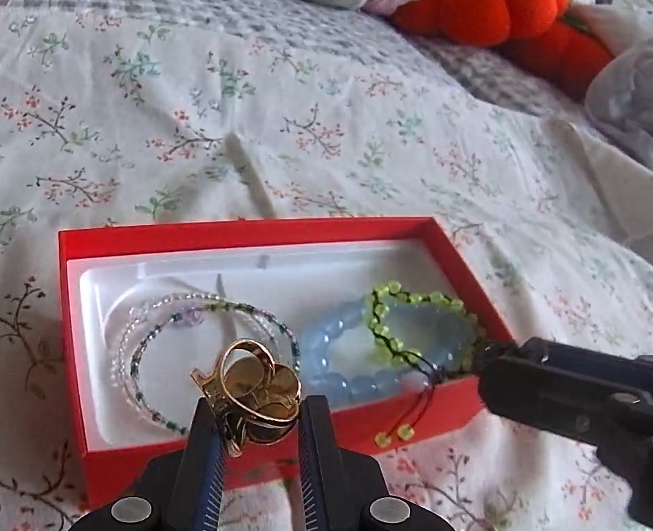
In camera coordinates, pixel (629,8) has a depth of 76 cm.
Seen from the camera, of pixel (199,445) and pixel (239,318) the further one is pixel (239,318).
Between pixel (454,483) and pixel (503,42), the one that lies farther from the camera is pixel (503,42).
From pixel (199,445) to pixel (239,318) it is 11 cm.
